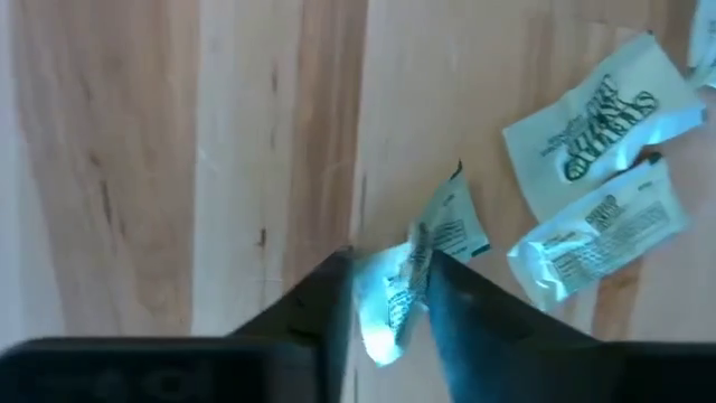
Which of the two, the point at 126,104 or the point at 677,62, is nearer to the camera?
the point at 126,104

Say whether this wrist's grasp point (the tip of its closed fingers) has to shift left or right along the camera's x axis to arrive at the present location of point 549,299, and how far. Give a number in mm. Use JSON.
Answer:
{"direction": "right", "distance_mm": 52}

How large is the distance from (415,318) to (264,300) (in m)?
0.045

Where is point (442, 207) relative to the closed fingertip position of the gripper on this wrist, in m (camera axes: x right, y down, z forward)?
(0.015, -0.018, 0.001)

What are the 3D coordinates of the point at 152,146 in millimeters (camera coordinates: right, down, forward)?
(-56, -16, 97)

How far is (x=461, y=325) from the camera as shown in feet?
0.251

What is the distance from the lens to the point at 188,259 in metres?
0.103

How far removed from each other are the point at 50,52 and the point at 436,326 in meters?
0.120

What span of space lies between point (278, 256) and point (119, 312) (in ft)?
0.156

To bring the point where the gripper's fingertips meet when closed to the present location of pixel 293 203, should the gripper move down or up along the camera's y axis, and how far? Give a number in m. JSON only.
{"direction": "up", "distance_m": 0.019}

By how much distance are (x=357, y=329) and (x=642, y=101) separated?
4.43 inches

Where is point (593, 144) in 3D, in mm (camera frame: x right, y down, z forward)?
(72, -19, 112)

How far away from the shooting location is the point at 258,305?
0.355 feet

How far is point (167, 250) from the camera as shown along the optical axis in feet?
0.334

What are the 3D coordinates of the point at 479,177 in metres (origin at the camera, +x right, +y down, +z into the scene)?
(0.037, -0.008, 0.112)

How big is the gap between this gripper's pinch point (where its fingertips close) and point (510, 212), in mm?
42

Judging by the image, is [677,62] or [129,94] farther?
[677,62]

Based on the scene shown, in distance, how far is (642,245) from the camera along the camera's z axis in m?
0.119

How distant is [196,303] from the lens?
0.346 feet

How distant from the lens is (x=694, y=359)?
1.39 inches

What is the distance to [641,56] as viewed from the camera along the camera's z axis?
11.1 centimetres

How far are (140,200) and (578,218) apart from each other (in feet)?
0.432

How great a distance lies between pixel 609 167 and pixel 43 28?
16.3 centimetres

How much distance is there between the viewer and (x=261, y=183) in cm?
10.3
